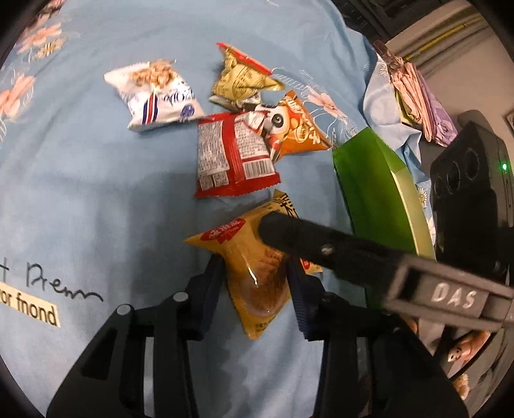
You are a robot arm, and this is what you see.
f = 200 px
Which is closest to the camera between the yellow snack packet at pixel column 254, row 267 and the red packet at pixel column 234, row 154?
yellow snack packet
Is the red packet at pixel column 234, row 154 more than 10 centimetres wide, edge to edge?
Nope
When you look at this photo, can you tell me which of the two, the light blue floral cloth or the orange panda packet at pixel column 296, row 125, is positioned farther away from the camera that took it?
orange panda packet
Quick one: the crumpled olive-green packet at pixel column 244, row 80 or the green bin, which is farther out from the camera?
green bin
